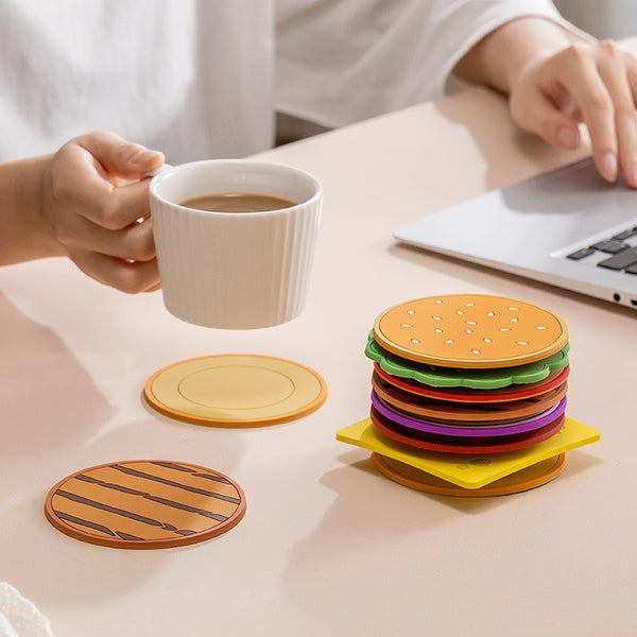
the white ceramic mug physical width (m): 0.09
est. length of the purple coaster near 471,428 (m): 0.09
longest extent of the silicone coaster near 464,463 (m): 0.13
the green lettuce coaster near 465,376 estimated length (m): 0.10
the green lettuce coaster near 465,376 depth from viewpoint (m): 0.81
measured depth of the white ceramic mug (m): 0.84
